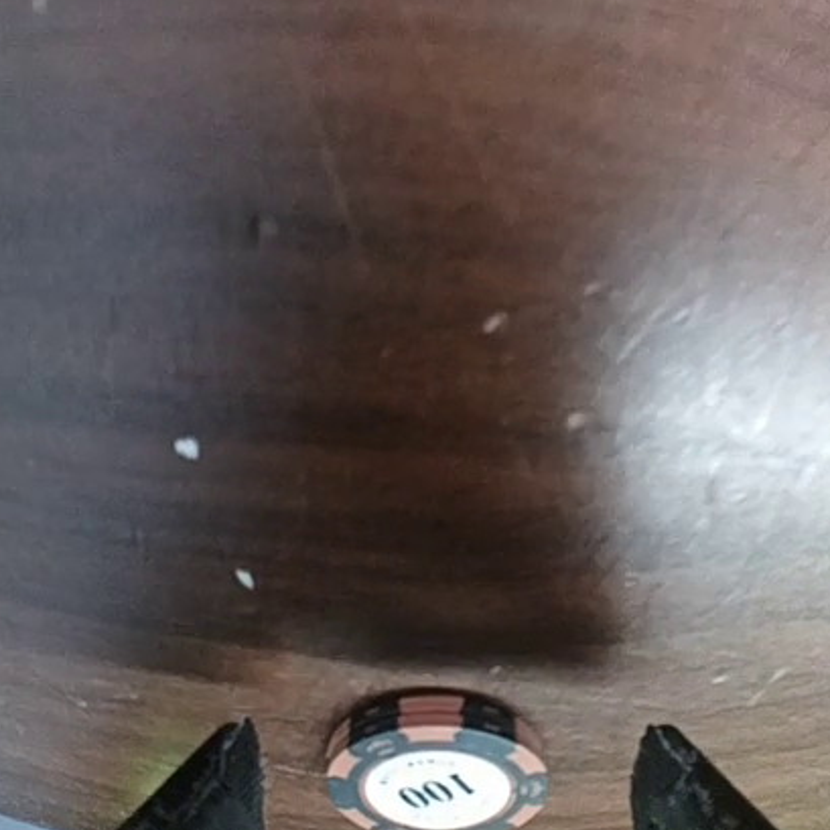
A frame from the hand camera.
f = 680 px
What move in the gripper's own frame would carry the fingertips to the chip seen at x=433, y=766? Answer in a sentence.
Seen from the gripper's frame, the fingertips reach the chip seen at x=433, y=766 by moving 0.2 centimetres left, 1.4 centimetres down and 0.9 centimetres forward.
